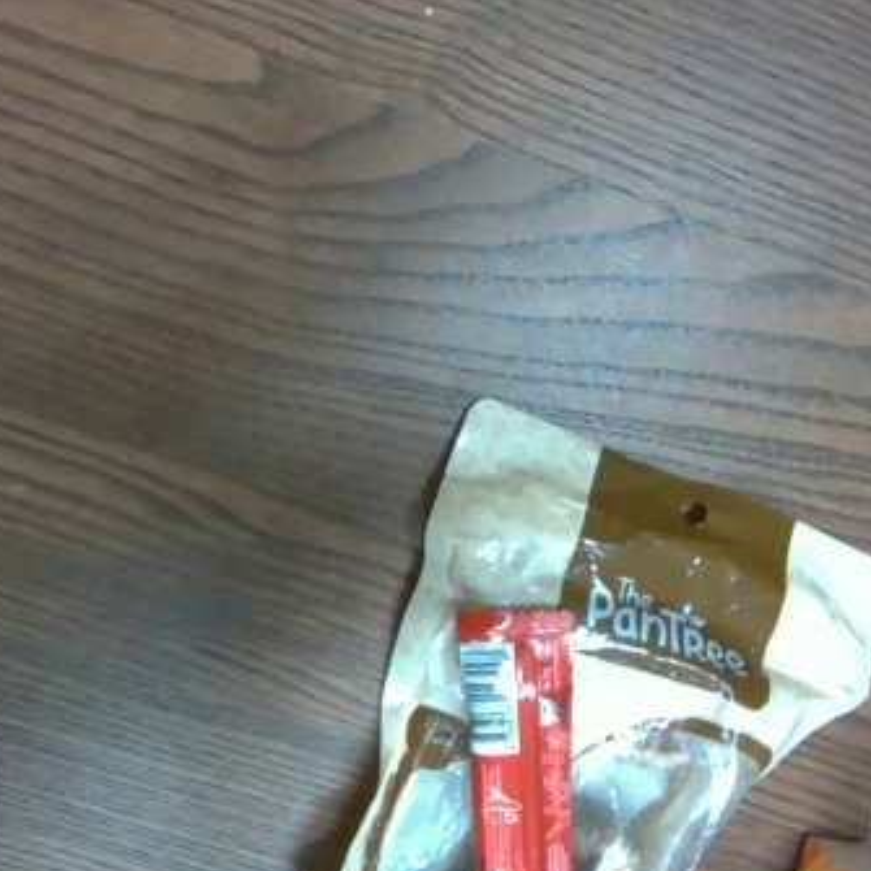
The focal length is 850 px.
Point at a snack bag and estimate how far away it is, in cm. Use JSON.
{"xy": [721, 601], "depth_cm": 25.6}
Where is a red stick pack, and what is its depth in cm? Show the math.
Pixel: (513, 640)
Endpoints: (474, 769), (570, 769)
Size in the image = 570 - 474 = 96 px
Physical size ≈ 2.8 cm
Depth = focal length × physical size / size in the image = 850 × 2.8 / 96 = 24.8 cm
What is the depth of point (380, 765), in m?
0.274
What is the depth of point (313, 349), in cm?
25.7
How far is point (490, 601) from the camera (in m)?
0.248
